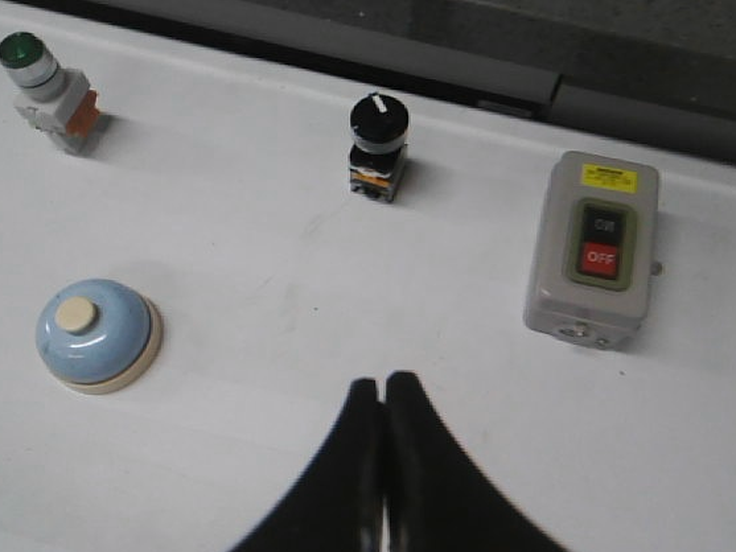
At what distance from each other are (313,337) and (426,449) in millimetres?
301

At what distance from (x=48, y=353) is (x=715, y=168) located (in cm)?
42.4

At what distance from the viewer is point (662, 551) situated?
337 millimetres

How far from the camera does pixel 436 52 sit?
428 millimetres

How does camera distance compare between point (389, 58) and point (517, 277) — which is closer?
point (517, 277)

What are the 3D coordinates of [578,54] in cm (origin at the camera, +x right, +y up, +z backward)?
(12.4, 13.0, -37.9)

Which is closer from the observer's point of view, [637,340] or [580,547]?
[580,547]

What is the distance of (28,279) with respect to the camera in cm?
39.8

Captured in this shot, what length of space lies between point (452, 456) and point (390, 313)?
0.306 meters

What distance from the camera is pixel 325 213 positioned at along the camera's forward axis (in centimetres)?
41.9

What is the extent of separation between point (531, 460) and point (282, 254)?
0.188m

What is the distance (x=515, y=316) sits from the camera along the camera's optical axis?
390 millimetres

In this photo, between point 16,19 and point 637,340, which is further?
point 16,19

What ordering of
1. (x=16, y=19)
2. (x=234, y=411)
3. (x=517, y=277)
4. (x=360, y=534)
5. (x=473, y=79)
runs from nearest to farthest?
(x=360, y=534), (x=234, y=411), (x=517, y=277), (x=473, y=79), (x=16, y=19)

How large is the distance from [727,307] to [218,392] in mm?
304

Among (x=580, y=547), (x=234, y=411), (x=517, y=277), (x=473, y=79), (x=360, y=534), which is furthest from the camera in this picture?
(x=473, y=79)

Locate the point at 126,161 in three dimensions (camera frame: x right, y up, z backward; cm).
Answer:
(-16.0, 7.6, -43.4)

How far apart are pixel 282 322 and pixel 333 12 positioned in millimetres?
196

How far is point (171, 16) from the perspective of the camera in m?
0.474

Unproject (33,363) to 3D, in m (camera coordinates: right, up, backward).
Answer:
(-0.188, -0.049, -0.376)

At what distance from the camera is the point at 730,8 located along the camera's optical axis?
0.368 m

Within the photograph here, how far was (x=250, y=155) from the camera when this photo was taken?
43.7 centimetres

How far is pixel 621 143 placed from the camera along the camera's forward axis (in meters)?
0.444
